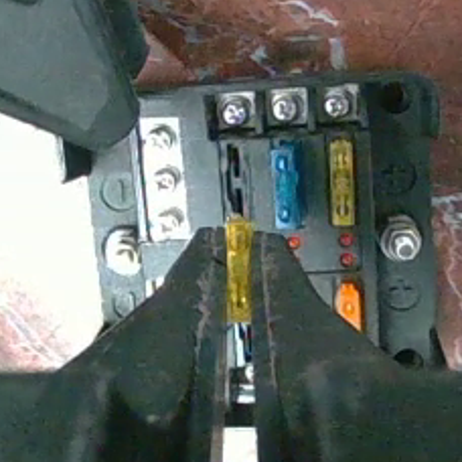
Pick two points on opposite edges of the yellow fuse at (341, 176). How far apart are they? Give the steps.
True size ≈ 2.0 cm
Edge pixels: (341, 138), (341, 225)
Size in pixels = 225 - 138 = 87 px
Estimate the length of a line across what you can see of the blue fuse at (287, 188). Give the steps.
True size ≈ 2.1 cm
Edge pixels: (284, 140), (290, 229)
Size in pixels = √((290 - 284)² + (229 - 140)²) = 89 px
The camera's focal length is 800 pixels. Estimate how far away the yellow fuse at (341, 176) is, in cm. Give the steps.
Distance = focal length · true size / size in pixels = 800 · 2.0 / 87 = 18.4 cm
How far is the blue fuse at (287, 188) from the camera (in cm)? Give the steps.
Distance = focal length · true size / size in pixels = 800 · 2.1 / 89 = 18.9 cm
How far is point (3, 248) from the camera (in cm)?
22.4
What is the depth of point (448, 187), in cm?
21.0
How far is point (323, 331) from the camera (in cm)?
9.3
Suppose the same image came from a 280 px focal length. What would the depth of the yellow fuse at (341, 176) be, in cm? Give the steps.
Distance = focal length · true size / size in pixels = 280 · 2.0 / 87 = 6.4 cm
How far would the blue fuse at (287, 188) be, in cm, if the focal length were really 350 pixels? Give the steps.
Distance = focal length · true size / size in pixels = 350 · 2.1 / 89 = 8.3 cm
